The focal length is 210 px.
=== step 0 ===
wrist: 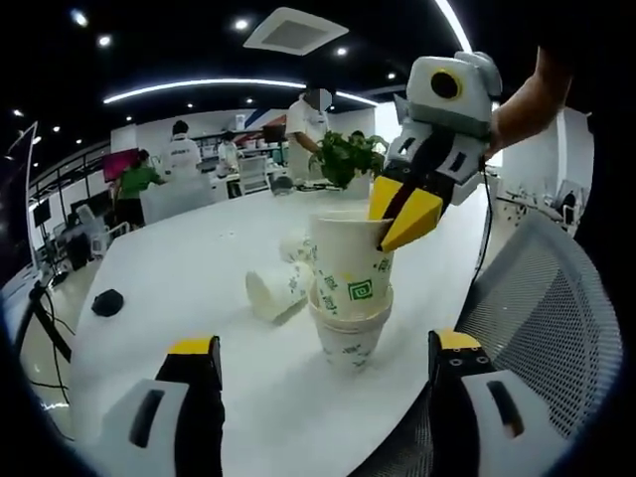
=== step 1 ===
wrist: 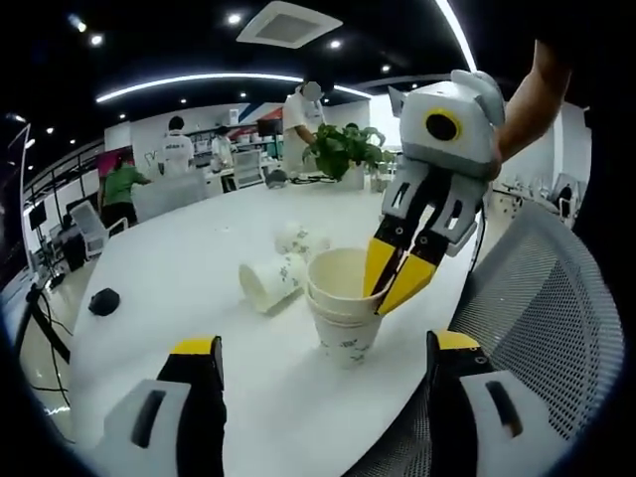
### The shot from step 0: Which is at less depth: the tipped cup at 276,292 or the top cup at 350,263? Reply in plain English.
That would be the top cup.

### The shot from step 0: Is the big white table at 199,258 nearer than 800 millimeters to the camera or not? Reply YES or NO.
YES

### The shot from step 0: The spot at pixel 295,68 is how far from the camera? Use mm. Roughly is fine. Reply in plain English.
Roughly 3275 millimeters.

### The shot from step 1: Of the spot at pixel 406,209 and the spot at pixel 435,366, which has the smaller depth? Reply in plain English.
I'd say the spot at pixel 435,366.

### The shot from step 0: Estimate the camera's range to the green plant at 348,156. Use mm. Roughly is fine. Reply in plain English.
789 millimeters from the camera.

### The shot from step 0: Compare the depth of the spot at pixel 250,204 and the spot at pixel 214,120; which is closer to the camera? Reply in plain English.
The nearer one is the spot at pixel 250,204.

